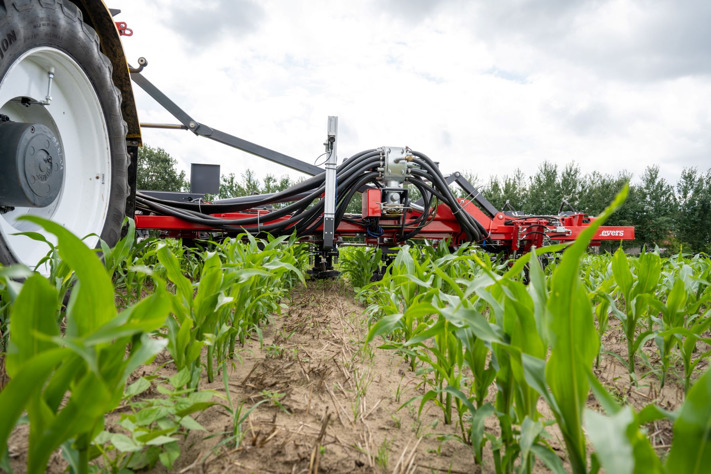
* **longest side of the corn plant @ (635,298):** 53 centimetres.
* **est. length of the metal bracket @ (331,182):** 88 centimetres.
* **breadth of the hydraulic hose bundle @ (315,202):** 34 centimetres.
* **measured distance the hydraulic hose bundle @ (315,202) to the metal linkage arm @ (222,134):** 84 centimetres.
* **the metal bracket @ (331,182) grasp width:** 7 centimetres.
